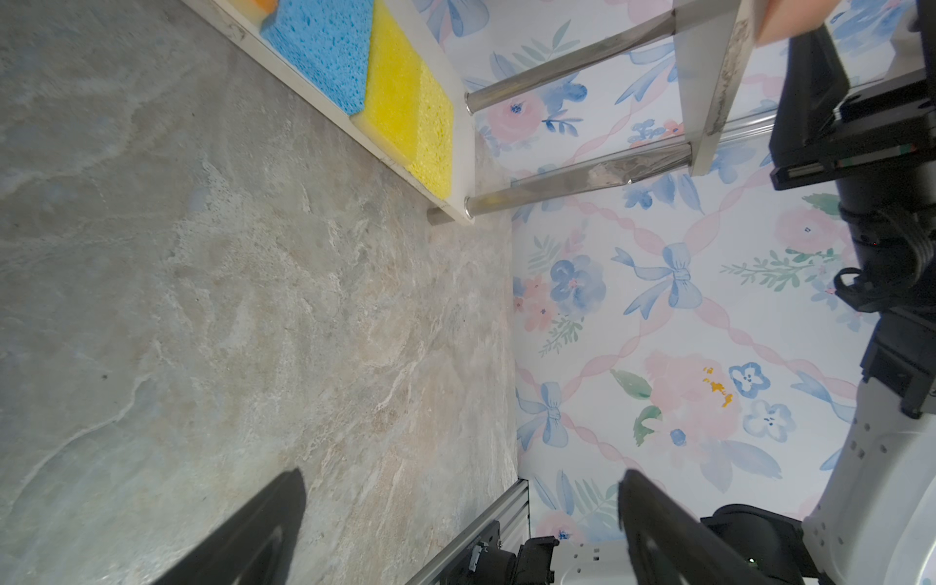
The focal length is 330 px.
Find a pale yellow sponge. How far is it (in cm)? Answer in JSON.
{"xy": [430, 167], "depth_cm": 35.9}
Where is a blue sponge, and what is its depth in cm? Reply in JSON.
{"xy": [317, 31], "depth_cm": 23.4}
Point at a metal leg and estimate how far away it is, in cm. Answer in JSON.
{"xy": [658, 27], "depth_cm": 38.4}
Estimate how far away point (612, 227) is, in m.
0.821
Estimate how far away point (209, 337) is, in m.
0.231
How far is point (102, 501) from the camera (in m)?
0.179
